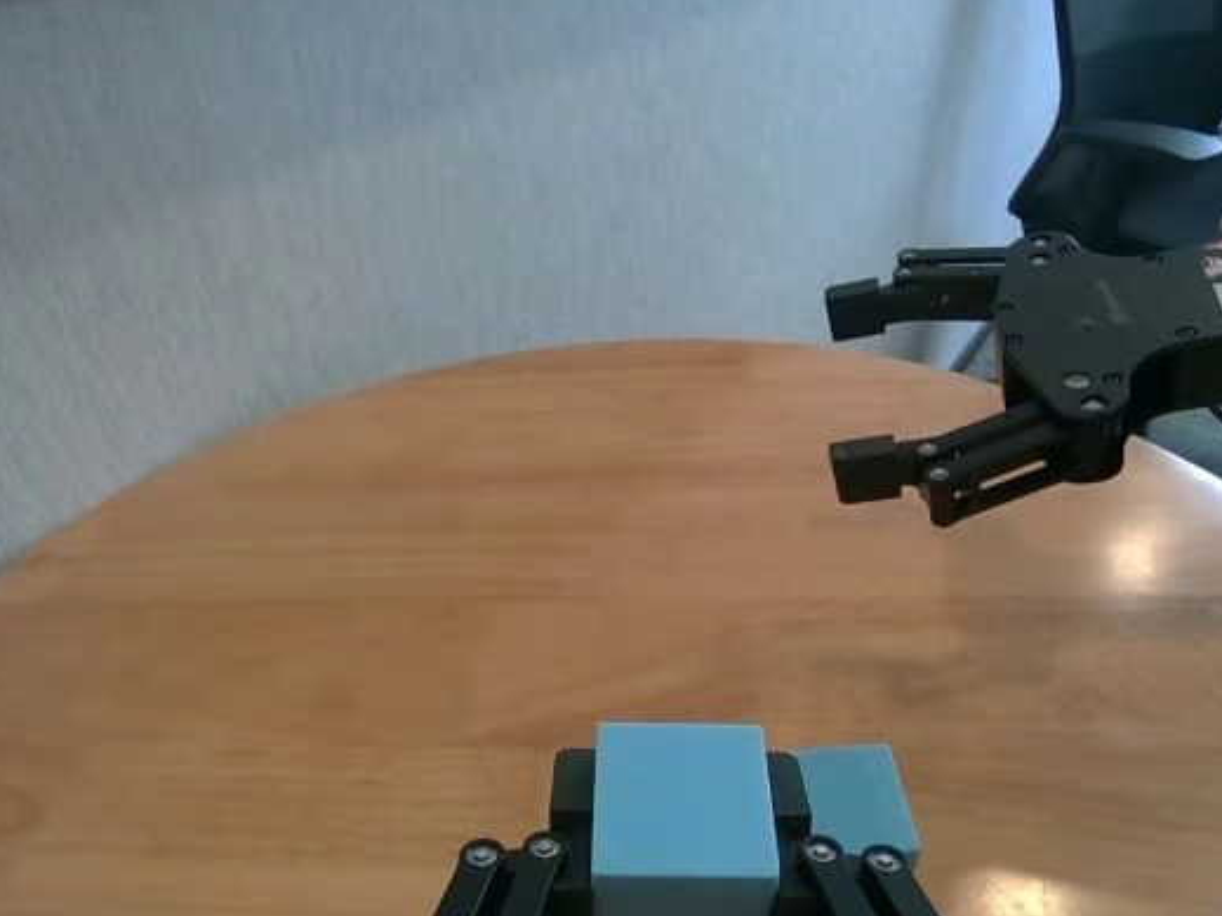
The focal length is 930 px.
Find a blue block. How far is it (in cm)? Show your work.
Location: (683, 820)
Edge pixels: (594, 840), (773, 840)
Apparent size = 773 - 594 = 179 px
Physical size: about 2.8 cm
Distance = focal length * physical size / apparent size = 930 * 2.8 / 179 = 14.5 cm
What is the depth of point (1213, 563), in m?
0.360
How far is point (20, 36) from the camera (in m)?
0.374
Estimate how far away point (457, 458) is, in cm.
46.6
